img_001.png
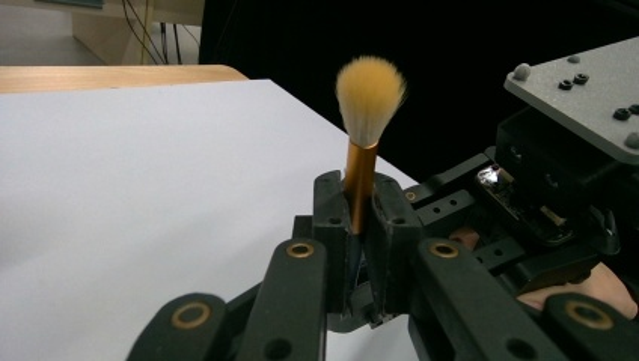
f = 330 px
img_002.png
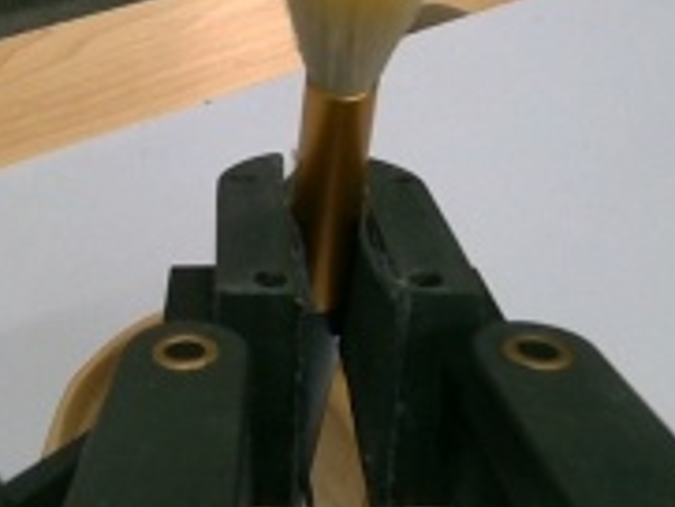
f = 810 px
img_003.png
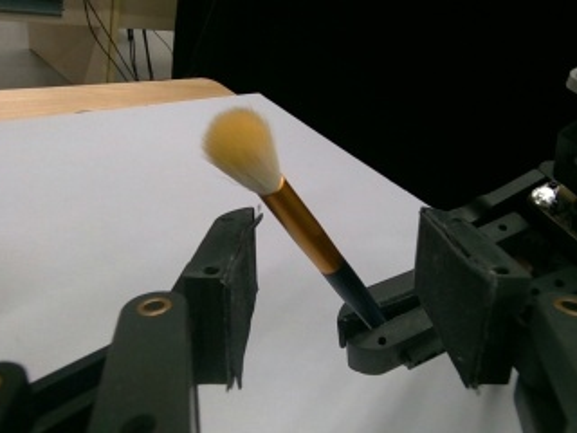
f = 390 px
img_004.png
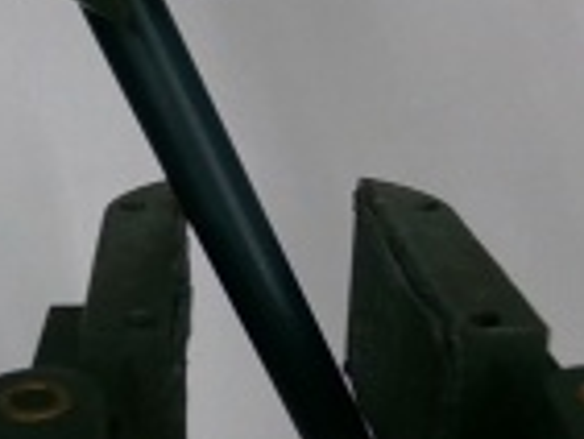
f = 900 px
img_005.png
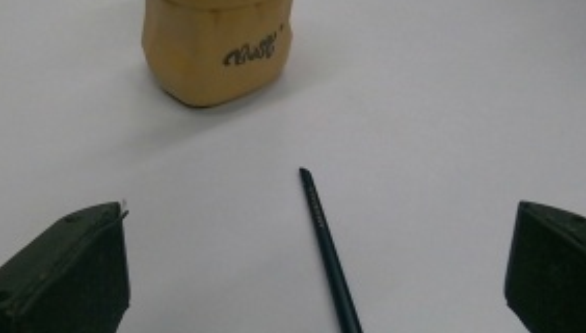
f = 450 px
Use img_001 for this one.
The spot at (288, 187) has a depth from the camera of 366mm.
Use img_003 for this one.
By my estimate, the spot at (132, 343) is 58mm from the camera.
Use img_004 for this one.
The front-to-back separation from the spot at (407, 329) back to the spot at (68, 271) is 96mm.
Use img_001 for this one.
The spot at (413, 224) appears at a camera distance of 78mm.
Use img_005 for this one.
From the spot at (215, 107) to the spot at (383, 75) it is 109mm.
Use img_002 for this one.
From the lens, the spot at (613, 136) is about 354mm away.
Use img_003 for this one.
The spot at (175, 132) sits 433mm from the camera.
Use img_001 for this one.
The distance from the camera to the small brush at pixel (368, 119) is 77mm.
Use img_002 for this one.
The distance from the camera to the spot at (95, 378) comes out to 162mm.
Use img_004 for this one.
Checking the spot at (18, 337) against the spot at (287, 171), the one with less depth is the spot at (18, 337).
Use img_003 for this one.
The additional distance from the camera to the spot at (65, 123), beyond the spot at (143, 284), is 115mm.
